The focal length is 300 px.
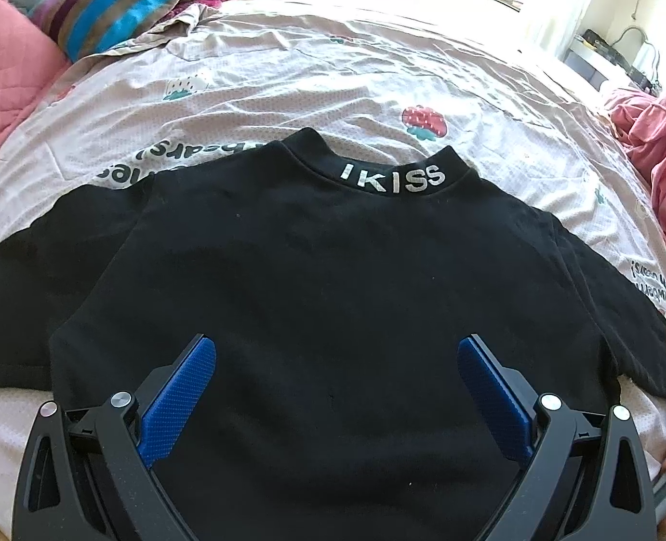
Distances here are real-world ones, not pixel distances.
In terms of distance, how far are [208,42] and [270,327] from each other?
47.3cm

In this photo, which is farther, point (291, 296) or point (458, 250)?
point (458, 250)

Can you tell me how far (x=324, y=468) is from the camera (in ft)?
0.384

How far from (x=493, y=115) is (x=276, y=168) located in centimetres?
33.5

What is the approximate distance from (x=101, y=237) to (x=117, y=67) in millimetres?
388

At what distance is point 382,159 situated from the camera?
9.88 inches

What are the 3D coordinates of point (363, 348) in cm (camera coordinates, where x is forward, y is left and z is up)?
(16.1, -1.7, -4.3)

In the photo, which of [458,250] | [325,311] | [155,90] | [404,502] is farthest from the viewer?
[155,90]

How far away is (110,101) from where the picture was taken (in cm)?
25.1

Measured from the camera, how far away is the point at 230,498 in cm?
10.1

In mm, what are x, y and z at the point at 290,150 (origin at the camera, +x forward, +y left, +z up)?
(211, 33, 91)

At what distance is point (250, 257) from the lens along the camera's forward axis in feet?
0.574

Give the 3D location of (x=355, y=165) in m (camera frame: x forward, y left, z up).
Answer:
(0.226, -0.018, 0.084)

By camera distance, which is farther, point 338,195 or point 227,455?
point 338,195

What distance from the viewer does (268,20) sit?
15.87 inches

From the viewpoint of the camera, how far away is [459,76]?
15.25 inches

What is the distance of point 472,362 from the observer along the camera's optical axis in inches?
3.83

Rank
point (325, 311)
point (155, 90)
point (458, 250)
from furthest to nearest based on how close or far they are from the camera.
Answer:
point (155, 90) → point (458, 250) → point (325, 311)

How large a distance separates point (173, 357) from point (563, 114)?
0.693 m

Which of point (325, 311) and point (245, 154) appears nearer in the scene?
point (325, 311)

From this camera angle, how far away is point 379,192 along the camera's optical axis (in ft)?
0.721

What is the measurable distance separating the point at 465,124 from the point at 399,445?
13.89 inches

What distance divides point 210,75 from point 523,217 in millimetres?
389
